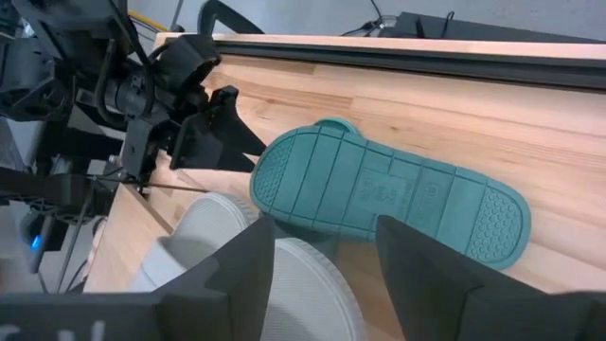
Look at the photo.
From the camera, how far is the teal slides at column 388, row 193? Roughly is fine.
27 cm
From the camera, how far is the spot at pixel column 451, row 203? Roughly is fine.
26 cm
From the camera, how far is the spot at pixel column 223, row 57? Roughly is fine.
58 cm
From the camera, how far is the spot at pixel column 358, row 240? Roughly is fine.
28 cm
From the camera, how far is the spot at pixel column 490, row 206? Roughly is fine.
25 cm
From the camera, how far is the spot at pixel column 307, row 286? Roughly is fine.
18 cm
